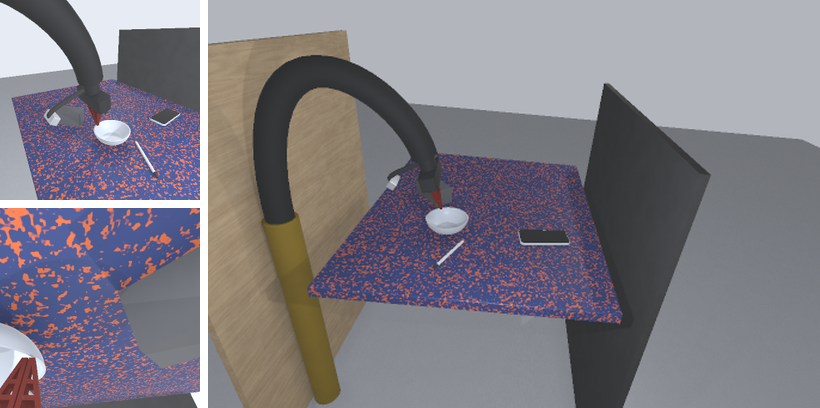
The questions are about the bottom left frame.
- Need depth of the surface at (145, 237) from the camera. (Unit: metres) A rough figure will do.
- 0.12 metres
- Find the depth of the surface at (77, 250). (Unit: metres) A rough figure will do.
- 0.11 metres
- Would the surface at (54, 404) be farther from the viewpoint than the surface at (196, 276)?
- yes
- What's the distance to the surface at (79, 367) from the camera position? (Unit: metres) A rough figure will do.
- 0.28 metres
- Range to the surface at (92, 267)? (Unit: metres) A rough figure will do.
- 0.13 metres
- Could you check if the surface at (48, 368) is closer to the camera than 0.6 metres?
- yes
